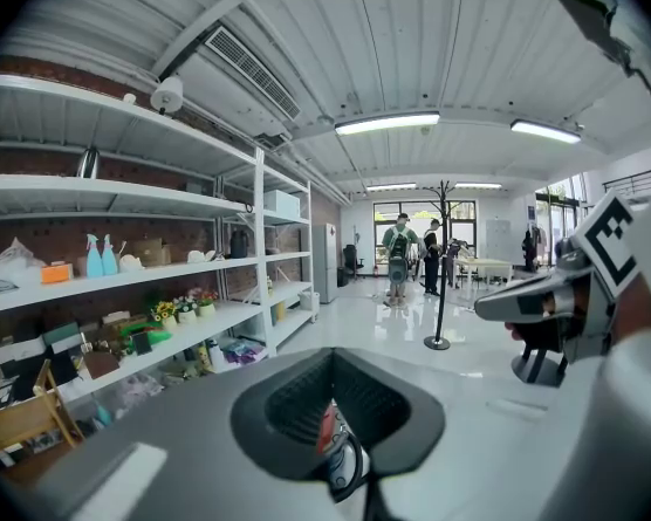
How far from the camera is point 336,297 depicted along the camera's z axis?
11.711 ft

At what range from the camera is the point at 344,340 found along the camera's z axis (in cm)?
188.0

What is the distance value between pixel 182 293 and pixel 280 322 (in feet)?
3.62

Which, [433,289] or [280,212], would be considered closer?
[280,212]

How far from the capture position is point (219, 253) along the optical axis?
1.14m

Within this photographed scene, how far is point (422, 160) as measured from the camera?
3.17 meters

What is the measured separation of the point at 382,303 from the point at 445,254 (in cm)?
175.5

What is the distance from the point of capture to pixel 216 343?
1098mm

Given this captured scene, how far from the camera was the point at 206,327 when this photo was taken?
97.2cm

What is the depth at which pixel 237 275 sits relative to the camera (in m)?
1.94

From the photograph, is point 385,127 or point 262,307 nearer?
point 262,307

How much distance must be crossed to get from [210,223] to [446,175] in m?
4.75

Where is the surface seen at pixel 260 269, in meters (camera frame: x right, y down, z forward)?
(-0.532, 0.074, 1.403)

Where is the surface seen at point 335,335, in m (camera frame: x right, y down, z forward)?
(0.114, 0.902, 2.005)

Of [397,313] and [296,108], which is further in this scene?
[397,313]

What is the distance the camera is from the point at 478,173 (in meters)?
2.91

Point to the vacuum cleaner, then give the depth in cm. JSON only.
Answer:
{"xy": [328, 426], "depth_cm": 52.7}

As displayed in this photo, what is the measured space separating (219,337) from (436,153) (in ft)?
14.72
